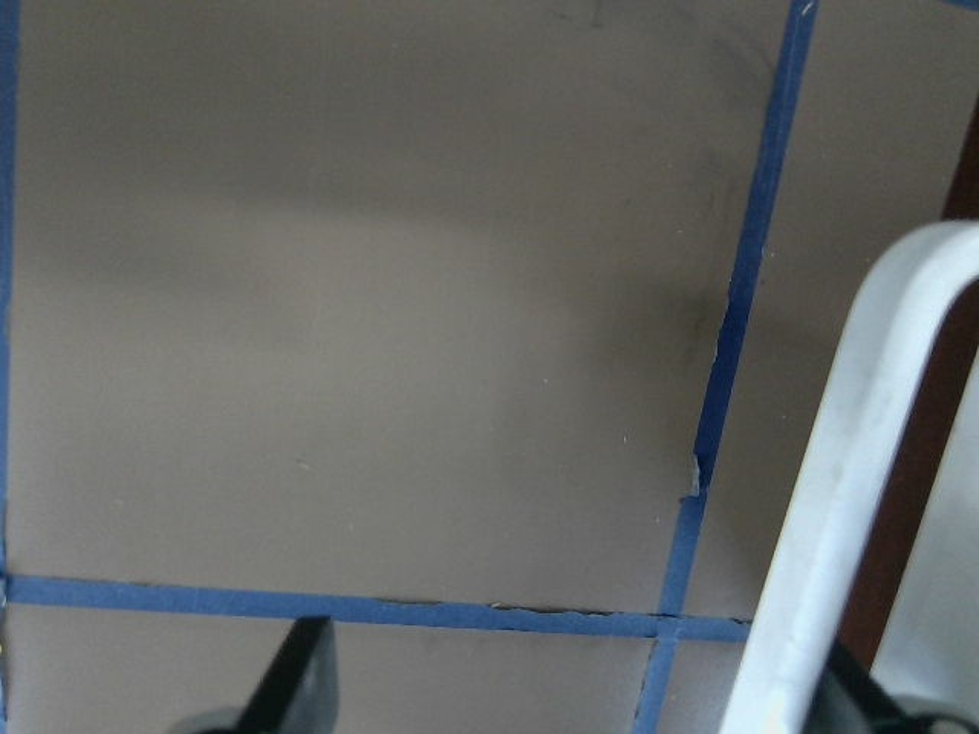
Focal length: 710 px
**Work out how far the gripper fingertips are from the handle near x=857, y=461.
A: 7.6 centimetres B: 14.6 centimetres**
A

